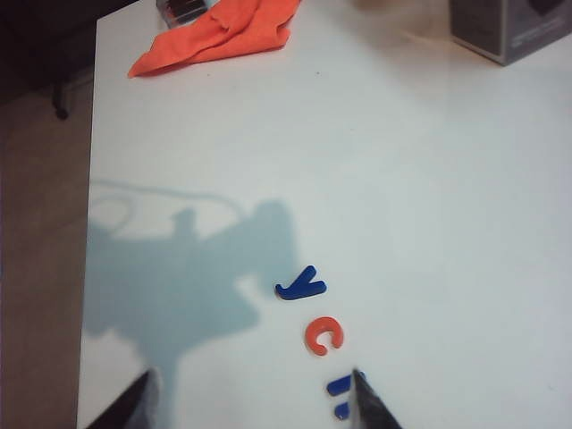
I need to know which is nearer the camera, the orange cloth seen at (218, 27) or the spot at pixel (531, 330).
the spot at pixel (531, 330)
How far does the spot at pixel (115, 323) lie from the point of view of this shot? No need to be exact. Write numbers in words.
three hundred twenty-three millimetres
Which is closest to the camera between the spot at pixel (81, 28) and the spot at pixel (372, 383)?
the spot at pixel (372, 383)
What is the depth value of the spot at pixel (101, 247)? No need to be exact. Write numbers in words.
three hundred eighty-eight millimetres
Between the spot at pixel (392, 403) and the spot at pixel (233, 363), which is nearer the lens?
the spot at pixel (392, 403)
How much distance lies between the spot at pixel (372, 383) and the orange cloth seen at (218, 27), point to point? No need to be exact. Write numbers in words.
five hundred four millimetres
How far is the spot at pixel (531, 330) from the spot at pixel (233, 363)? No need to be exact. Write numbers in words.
one hundred eighty-two millimetres
